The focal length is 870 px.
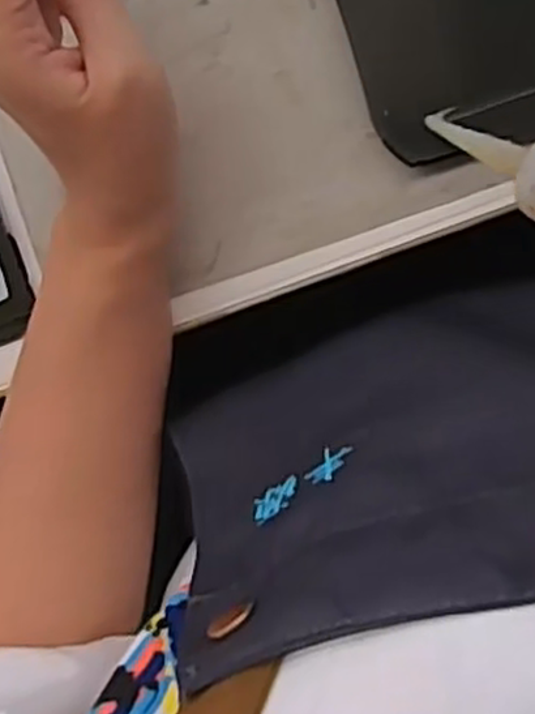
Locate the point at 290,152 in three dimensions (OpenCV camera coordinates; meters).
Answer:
(0.010, -0.087, 0.355)

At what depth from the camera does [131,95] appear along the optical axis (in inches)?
11.26

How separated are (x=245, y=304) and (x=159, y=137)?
0.097 metres

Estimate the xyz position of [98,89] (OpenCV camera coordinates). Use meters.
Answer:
(-0.058, -0.091, 0.282)

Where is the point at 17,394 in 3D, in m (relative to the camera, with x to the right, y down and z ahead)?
(-0.102, 0.012, 0.369)

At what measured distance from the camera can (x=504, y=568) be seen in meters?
0.239

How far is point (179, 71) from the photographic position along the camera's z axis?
0.351 meters

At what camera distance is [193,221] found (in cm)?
36.5

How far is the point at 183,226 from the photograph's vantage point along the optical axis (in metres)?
0.365

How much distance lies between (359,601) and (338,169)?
0.178 meters

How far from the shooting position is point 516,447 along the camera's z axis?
0.269 metres

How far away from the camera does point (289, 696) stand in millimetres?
239

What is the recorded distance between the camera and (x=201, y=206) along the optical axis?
14.30 inches

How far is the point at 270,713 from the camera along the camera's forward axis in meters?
0.237
